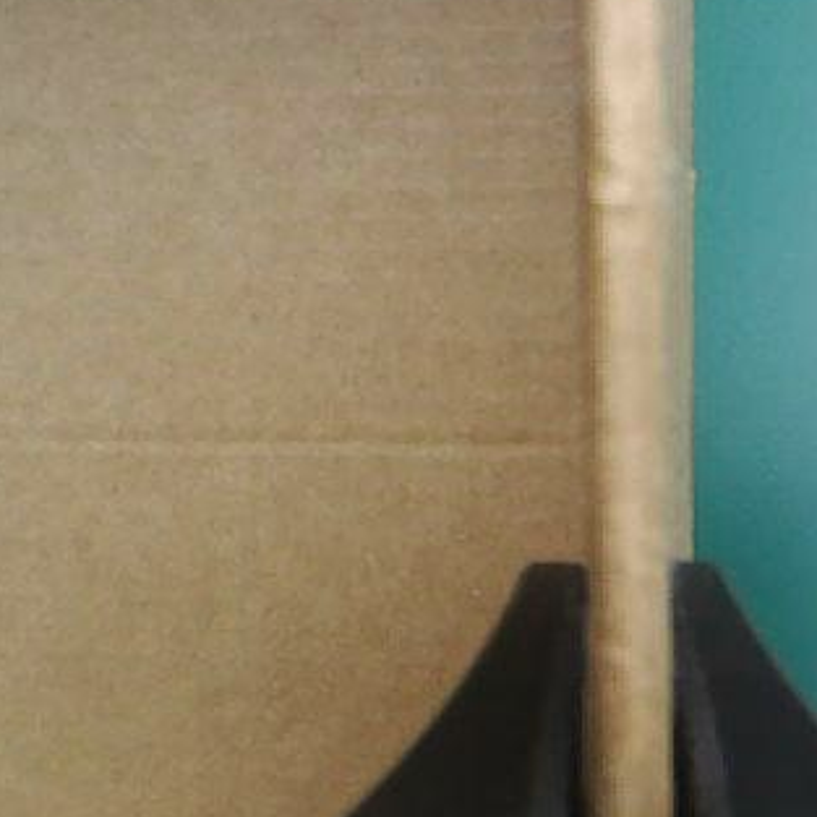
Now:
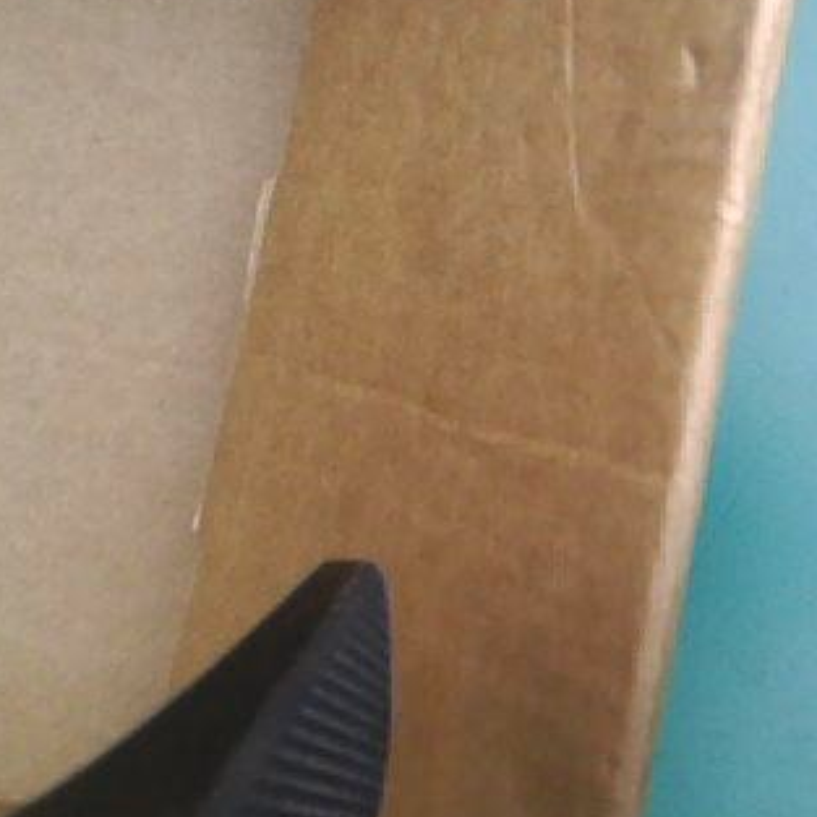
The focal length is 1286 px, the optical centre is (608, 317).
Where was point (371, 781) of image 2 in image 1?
on the gripper
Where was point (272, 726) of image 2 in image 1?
on the gripper
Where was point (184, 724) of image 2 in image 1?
on the gripper
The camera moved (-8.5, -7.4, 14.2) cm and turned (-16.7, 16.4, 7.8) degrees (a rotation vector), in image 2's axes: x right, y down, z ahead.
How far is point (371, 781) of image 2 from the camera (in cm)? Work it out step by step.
Match in image 1: it moves with the camera, so can't triangulate
Depth ~ 11.4 cm
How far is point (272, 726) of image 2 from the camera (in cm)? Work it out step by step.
Match in image 1: it moves with the camera, so can't triangulate
Depth ~ 8.8 cm
